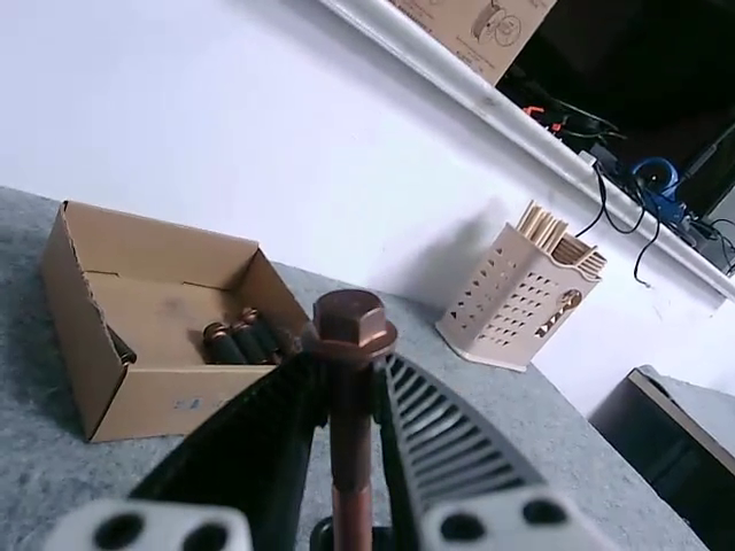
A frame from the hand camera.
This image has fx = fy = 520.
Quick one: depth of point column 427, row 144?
Approximately 562 millimetres.
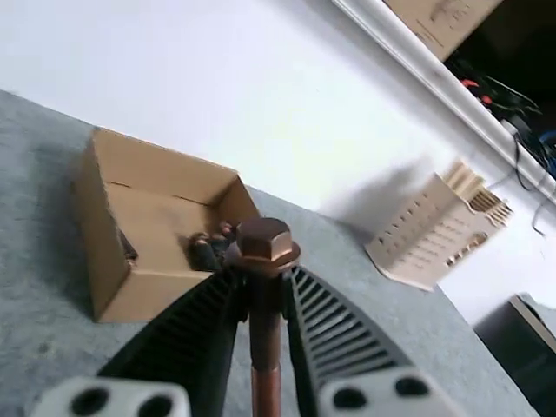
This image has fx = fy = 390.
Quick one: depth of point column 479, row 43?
Approximately 628 millimetres.
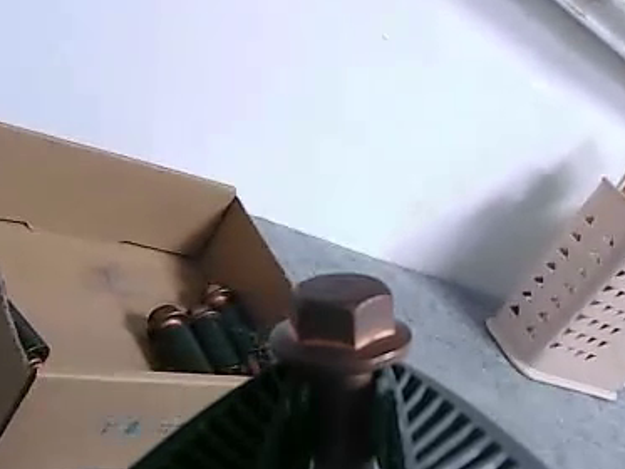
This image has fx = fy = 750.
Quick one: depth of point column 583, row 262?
Approximately 580 millimetres.
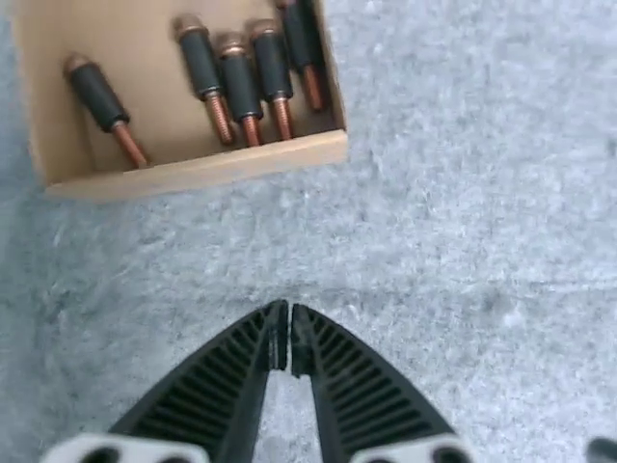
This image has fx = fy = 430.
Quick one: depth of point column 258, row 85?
Approximately 253 millimetres.
